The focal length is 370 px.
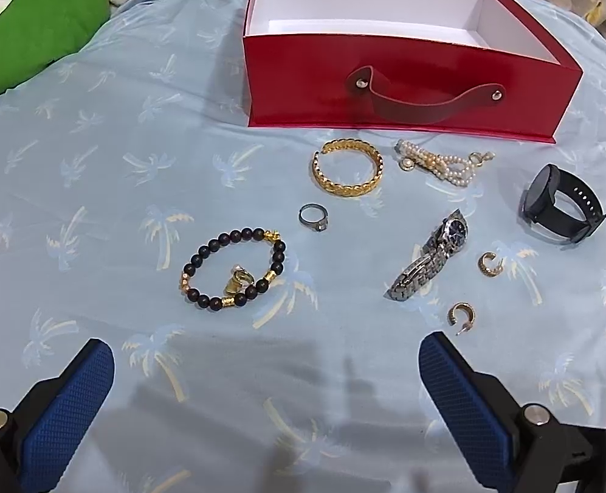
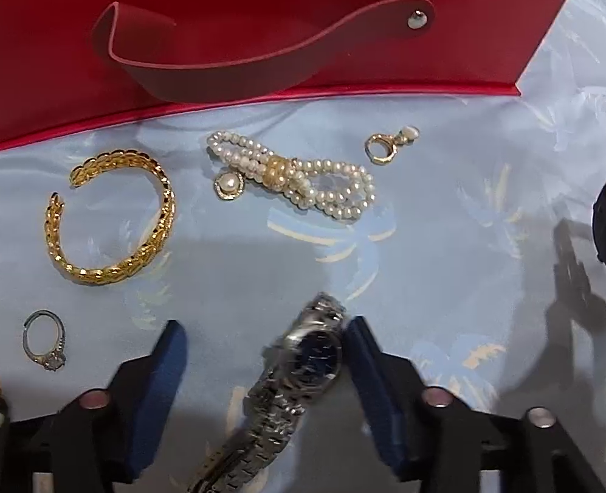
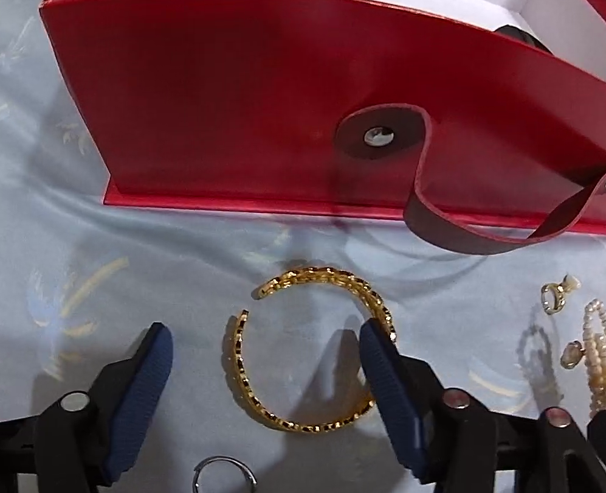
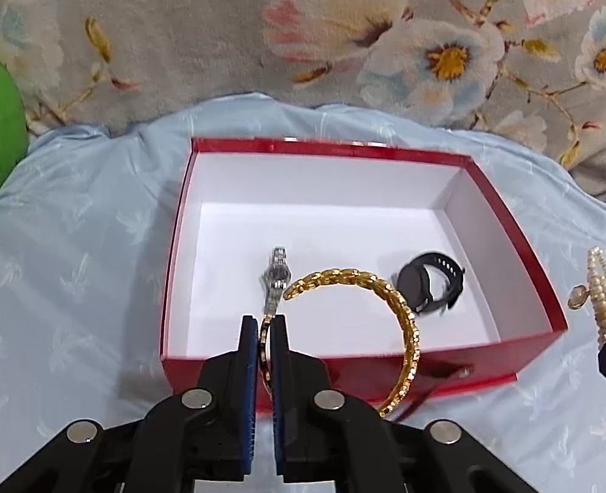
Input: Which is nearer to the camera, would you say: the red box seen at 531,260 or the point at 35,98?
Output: Looking at the red box seen at 531,260 and the point at 35,98, what sits nearer the lens is the red box seen at 531,260.
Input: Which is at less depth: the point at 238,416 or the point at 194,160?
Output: In the depth comparison of the point at 238,416 and the point at 194,160, the closer one is the point at 238,416.
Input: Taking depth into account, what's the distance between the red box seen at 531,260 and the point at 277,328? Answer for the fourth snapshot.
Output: Straight-line distance, the red box seen at 531,260 to the point at 277,328: 31.1 centimetres.
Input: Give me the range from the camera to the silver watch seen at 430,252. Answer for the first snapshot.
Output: As far as I can tell, the silver watch seen at 430,252 is 24.2 centimetres from the camera.
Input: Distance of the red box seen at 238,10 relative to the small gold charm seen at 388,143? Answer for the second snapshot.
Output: The real-world distance between the small gold charm seen at 388,143 and the red box seen at 238,10 is approximately 8.9 centimetres.
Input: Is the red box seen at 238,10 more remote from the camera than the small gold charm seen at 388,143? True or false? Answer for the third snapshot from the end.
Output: false
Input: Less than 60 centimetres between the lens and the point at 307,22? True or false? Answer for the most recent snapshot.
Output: true
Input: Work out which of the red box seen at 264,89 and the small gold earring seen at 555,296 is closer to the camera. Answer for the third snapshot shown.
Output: Out of the red box seen at 264,89 and the small gold earring seen at 555,296, closest to the camera is the red box.
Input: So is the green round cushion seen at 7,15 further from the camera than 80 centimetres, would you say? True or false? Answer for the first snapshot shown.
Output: false
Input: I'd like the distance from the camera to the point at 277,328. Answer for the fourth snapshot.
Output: The camera sees the point at 277,328 at a depth of 11.3 centimetres.
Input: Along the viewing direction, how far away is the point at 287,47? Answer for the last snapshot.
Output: The depth of the point at 287,47 is 43.3 centimetres.
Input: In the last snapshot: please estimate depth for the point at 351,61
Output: The picture puts the point at 351,61 at a depth of 45.7 centimetres.
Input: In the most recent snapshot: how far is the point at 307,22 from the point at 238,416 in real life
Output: Measured point to point, the point at 238,416 and the point at 307,22 are 45.0 centimetres apart.
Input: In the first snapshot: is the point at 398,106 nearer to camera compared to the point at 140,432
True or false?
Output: false
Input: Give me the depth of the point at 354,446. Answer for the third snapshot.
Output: The point at 354,446 sits 11.6 centimetres from the camera.
